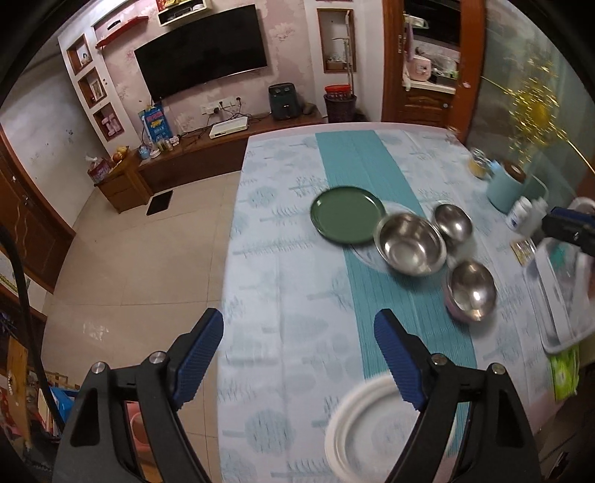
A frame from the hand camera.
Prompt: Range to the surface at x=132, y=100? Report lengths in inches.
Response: 54.3

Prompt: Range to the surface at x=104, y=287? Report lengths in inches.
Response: 55.5

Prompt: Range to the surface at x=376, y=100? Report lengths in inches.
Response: 57.6

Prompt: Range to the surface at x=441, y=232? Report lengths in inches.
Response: 16.0

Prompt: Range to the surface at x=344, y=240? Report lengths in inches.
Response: 18.2

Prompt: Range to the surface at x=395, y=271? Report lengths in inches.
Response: 16.8

